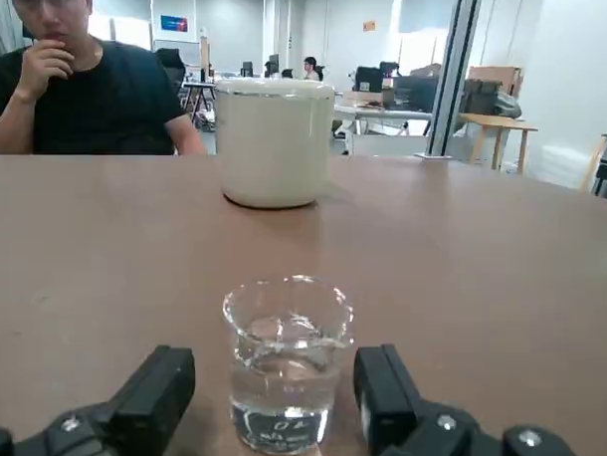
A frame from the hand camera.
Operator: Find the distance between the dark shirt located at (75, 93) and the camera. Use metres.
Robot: It's 1.034 m away.
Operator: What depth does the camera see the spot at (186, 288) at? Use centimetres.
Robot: About 26.9 cm.
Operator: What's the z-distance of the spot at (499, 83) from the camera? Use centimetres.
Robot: I'd estimate 280.2 cm.
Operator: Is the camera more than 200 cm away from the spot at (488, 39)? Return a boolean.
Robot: True
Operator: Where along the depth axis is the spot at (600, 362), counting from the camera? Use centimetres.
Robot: About 22.5 cm from the camera.
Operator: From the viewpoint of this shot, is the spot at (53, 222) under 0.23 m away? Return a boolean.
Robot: False
